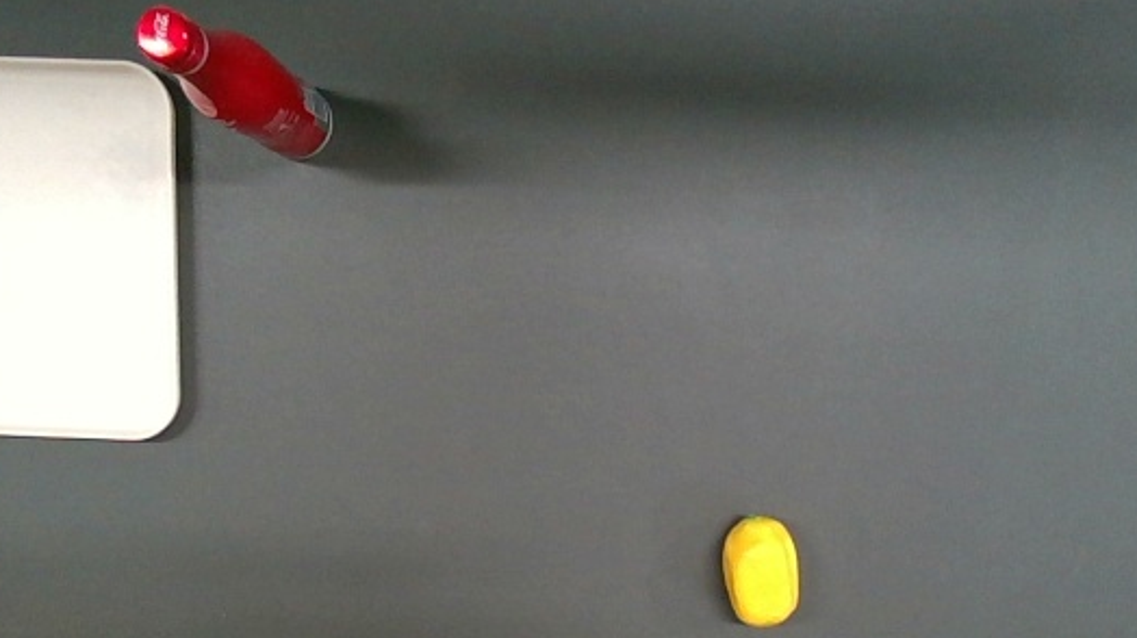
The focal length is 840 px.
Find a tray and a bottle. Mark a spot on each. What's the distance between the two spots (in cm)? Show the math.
Tray: pixel (18, 244), depth ≈ 59.9 cm
Bottle: pixel (237, 79), depth ≈ 45.4 cm
Difference across the image ≈ 22.4 cm
Depth difference = 59.9 - 45.4 = 14.5 cm
Straight-line distance = √(difference across the image² + depth difference²) = √(22.4² + 14.5²) = 26.7 cm
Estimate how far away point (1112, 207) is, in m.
0.585
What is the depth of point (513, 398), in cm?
60.8
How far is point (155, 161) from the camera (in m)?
0.590
